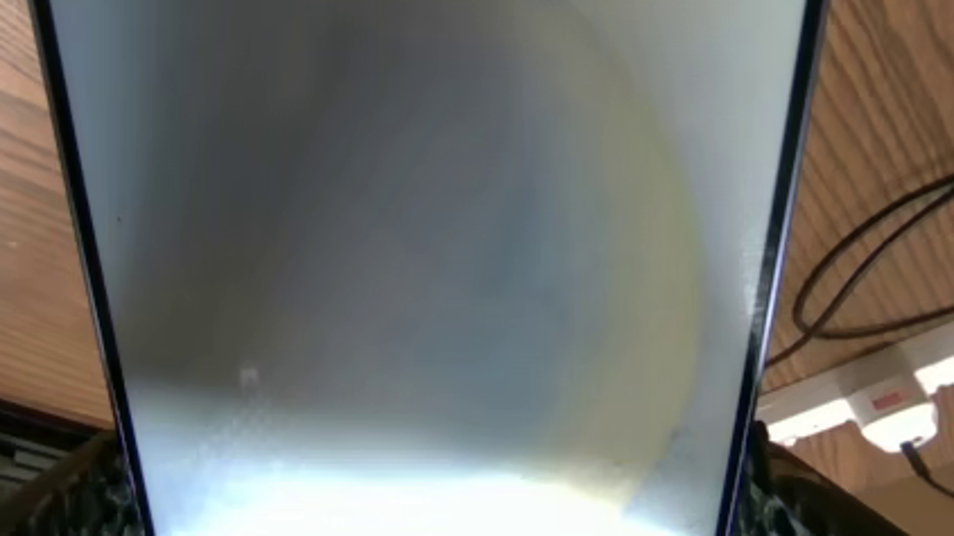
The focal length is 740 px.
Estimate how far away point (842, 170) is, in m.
0.358
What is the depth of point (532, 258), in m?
0.077
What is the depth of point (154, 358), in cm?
8.1
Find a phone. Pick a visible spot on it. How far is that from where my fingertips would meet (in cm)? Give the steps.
Where the fingertips would meet: at (444, 476), depth ≈ 9.5 cm
Phone: at (432, 30), depth ≈ 6.8 cm
Forward = object depth - fingertip depth = 6.8 - 9.5 = -2.7 cm
Right of the fingertips ≈ -0.1 cm
Down from the fingertips ≈ -5.1 cm
Total distance = sqrt(forward^2 + right^2 + down^2) = sqrt((-2.7)^2 + (-0.1)^2 + (-5.1)^2) = 5.8 cm
